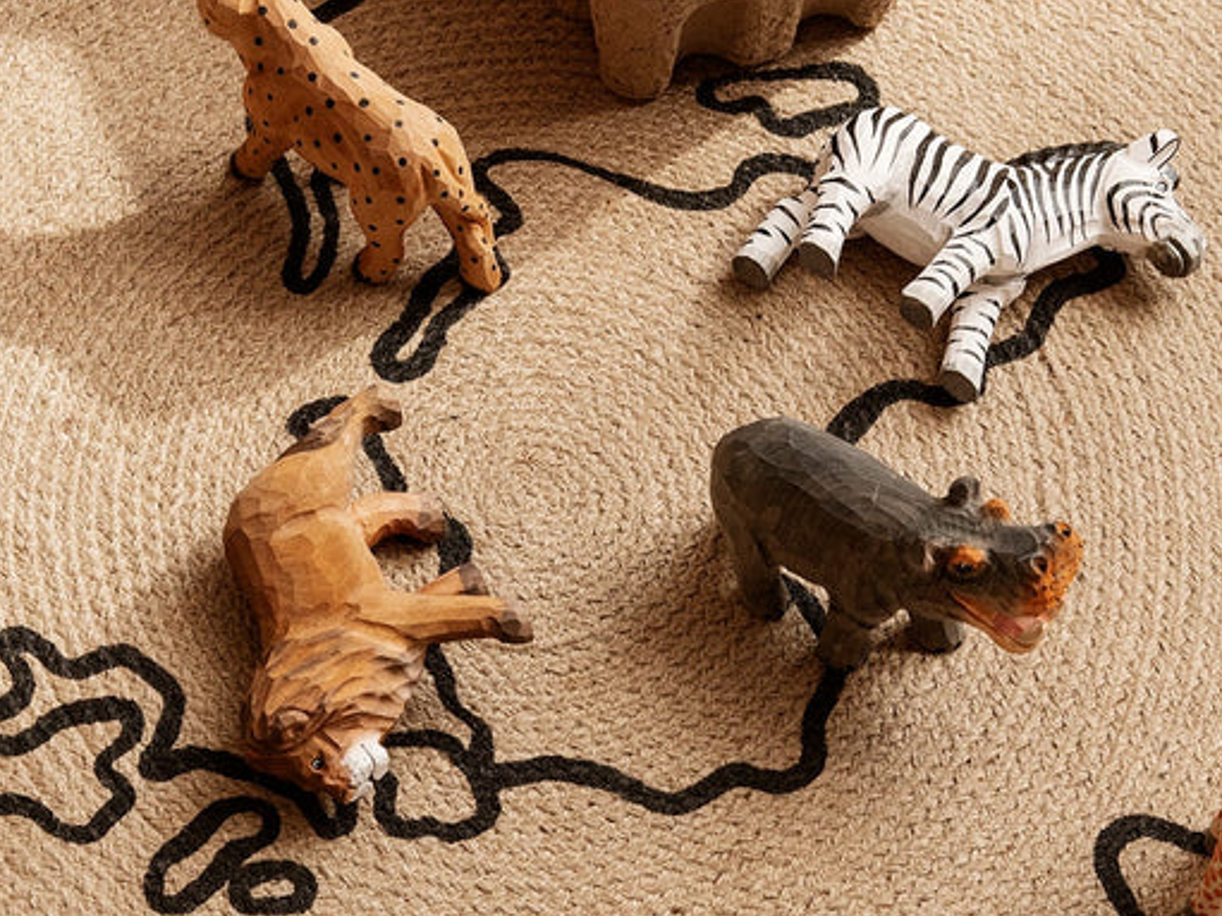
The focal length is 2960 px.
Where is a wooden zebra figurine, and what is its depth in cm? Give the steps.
Location: (974, 218)
Endpoints: (742, 242), (1184, 214)
Apparent span = √((1184 − 742)² + (242 − 214)²) = 443 px
Real span ≈ 14.2 cm
Depth = focal length × real span ÷ apparent span = 2960 × 14.2 ÷ 443 = 94.9 cm
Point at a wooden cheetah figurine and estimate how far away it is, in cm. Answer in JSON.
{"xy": [335, 113], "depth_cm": 91.7}
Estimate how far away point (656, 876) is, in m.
0.905
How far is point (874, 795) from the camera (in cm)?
91.1
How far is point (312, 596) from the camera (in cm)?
89.5
